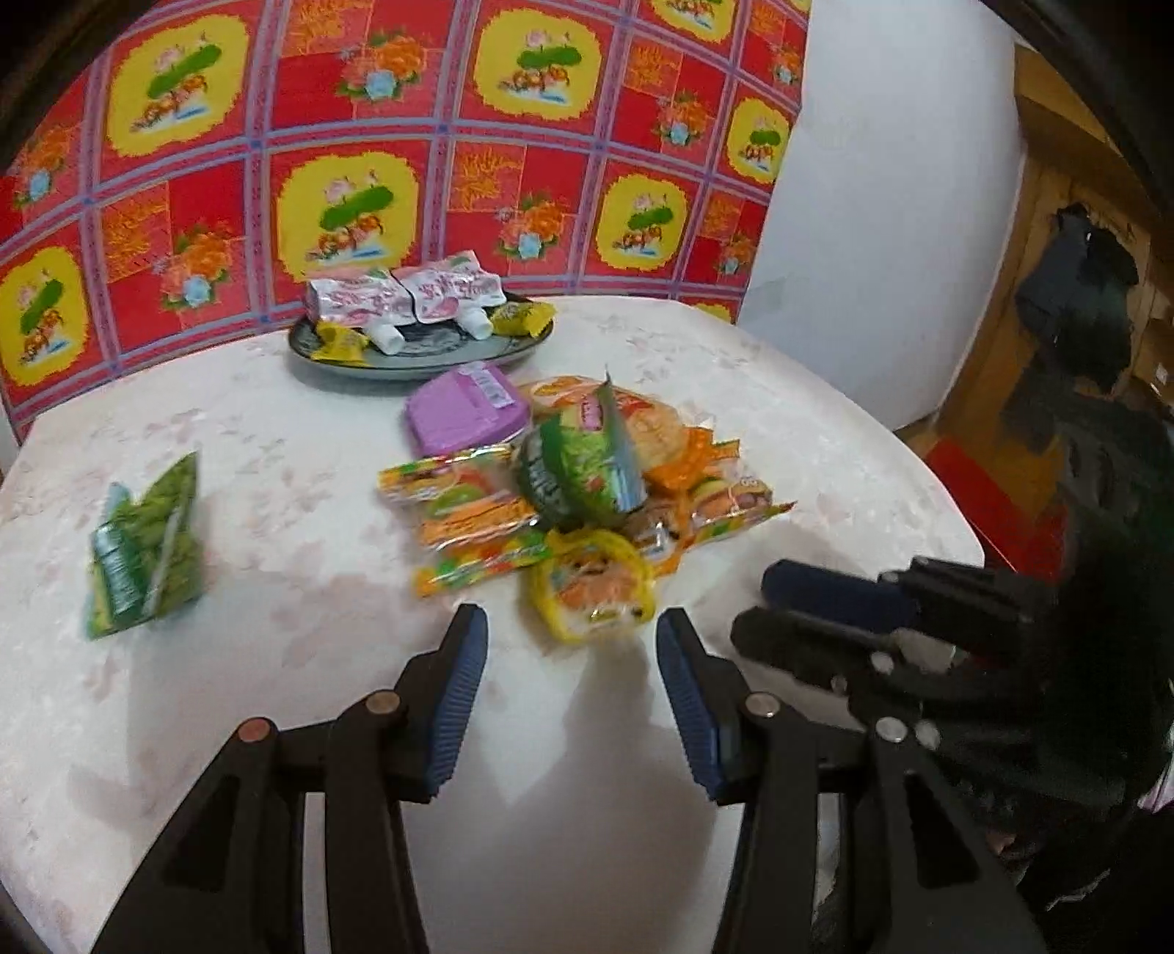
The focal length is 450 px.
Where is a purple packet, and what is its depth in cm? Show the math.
Location: (470, 405)
Edge pixels: (412, 431), (516, 389)
Span in the image = sqrt((516 - 412)^2 + (431 - 389)^2) = 112 px
True span: about 4.7 cm
Depth = focal length * true span / span in the image = 450 * 4.7 / 112 = 18.9 cm
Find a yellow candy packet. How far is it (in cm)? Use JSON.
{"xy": [519, 319], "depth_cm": 27.1}
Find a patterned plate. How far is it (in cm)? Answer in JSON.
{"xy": [434, 349], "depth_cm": 26.0}
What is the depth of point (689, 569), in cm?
16.1
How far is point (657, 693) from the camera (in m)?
0.12
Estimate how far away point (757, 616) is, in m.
0.12
